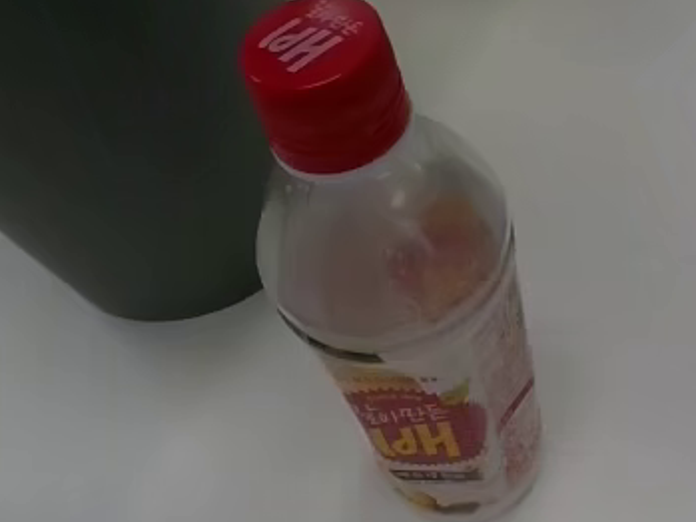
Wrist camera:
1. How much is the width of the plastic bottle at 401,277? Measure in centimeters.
6.4 cm.
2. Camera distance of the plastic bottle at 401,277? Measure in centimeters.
18.5 cm.
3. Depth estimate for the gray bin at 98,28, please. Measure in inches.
9.7 in.
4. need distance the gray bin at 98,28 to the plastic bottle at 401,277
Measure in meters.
0.145 m.
